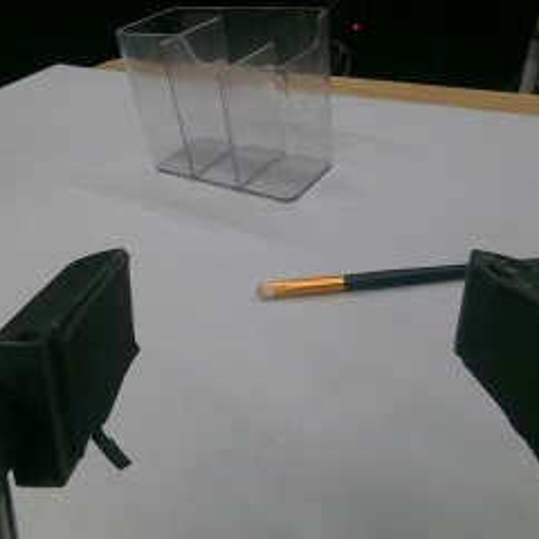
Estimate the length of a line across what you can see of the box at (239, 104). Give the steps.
Real size ~ 13.4 cm
Edge pixels: (135, 104), (329, 104)
Size in pixels = 329 - 135 = 194 px
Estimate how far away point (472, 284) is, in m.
0.09
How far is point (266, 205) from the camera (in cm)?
32.0
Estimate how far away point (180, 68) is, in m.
0.30
